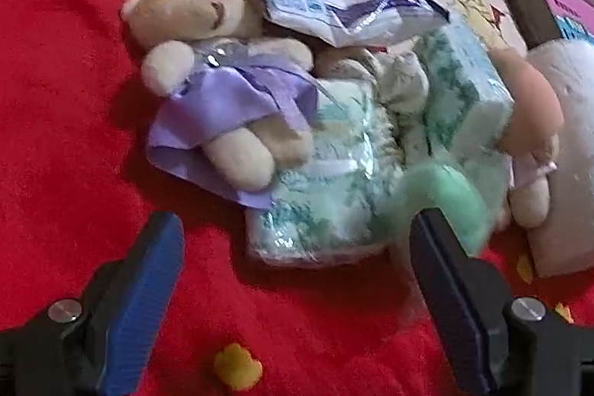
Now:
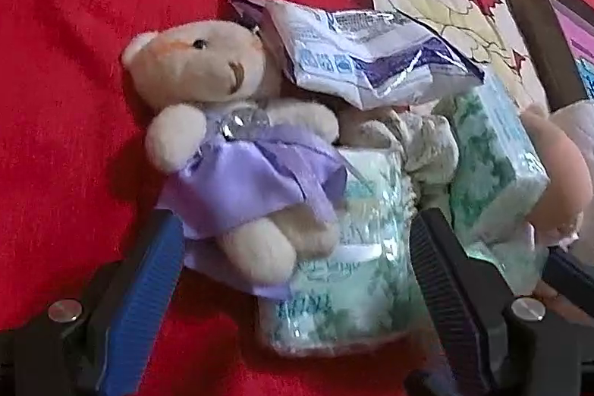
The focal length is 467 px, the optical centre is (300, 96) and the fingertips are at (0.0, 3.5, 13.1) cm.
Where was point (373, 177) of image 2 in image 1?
[346, 102]
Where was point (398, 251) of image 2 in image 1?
[373, 168]
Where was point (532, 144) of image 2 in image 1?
[497, 72]
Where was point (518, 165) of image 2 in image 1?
[482, 89]
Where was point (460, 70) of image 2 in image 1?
[426, 11]
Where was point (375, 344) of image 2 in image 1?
[357, 254]
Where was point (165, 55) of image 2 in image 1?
[157, 2]
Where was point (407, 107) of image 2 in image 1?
[382, 48]
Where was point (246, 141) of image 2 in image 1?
[227, 67]
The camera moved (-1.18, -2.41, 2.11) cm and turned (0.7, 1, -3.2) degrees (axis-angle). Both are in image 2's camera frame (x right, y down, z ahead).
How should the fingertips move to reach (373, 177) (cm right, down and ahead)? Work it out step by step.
Same point in image 1: (346, 102)
Lens distortion: small
Without the rotation = (346, 102) rotated by (-0.7, -1, 3.2) degrees = (337, 110)
Parallax in y = 110 - 177 = -67 px
Pixels from centre = 110 - 96 = 14 px
Depth = (focal length × move down - pixels from centre × move ahead) / parallax = (467 × (-2.41) - 14 × 2.11) / (-67) = (-1125.47 - 29.54) / (-67) = -1155.01 / (-67) = 17.2 cm
Right of the camera = (x - centre x) × depth / focal length = (373 - 300) × 17.2 / 467 = 2.7 cm
Down from the camera = (y - centre y) × depth / focal length = (177 - 96) × 17.2 / 467 = 3.0 cm
From the fingertips = (right, down, depth) - fingertips = (2.7, 3.0, 17.2) - (0.0, 3.5, 13.1) = (2.7, -0.5, 4.1) cm
If I closed now, would that point be between the fingertips? no
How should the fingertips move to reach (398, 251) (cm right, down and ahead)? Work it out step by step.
Same point in image 1: (373, 168)
Lens distortion: too large to triangulate
Depth by eye ≈ 15.9 cm
Right of the camera ≈ 3.5 cm
Down from the camera ≈ 5.6 cm
From the fingertips = (right, down, depth) - fingertips = (3.5, 5.6, 15.9) - (0.0, 3.5, 13.1) = (3.5, 2.1, 2.8) cm
If I closed now, would that point be between the fingertips? no
